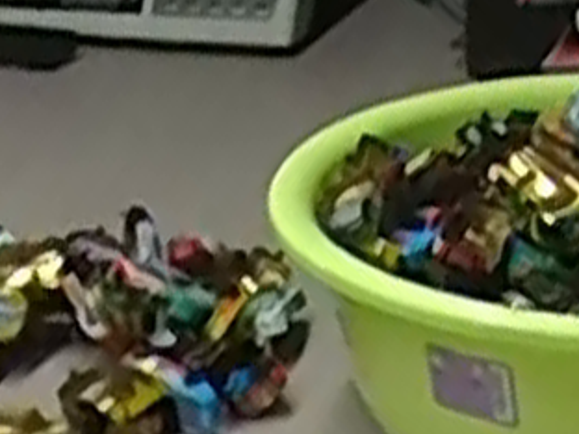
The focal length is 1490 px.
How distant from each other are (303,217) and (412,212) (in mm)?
66

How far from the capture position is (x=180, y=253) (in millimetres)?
794

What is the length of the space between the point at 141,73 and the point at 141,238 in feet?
1.703

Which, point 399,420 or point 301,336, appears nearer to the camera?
point 399,420

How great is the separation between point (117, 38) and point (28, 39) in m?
0.081

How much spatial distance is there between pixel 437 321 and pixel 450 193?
6.18 inches

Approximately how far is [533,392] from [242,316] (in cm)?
24.3

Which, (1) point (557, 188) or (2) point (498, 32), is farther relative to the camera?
(2) point (498, 32)

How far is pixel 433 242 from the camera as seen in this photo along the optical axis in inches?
24.84

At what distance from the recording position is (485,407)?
57.8cm

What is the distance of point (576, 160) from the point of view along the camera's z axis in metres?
0.628

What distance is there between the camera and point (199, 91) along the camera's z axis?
4.346ft

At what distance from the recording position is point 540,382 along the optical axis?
54.7cm

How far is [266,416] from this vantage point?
0.717m

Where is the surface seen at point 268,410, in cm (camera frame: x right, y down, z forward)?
(-1.0, 9.2, 71.6)

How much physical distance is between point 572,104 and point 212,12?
0.686 metres

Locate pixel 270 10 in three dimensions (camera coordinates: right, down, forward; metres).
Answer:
(-0.017, -0.185, 1.335)

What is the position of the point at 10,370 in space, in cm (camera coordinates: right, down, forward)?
(-14.1, 7.7, 77.7)

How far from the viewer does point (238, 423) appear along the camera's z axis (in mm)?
715

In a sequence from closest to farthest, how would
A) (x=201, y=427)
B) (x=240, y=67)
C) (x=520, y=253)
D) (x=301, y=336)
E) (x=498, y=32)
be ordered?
(x=520, y=253) < (x=201, y=427) < (x=301, y=336) < (x=498, y=32) < (x=240, y=67)

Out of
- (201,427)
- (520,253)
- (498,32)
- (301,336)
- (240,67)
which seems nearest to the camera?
(520,253)

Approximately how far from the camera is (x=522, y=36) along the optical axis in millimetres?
1053

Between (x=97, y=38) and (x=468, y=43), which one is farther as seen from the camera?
(x=97, y=38)
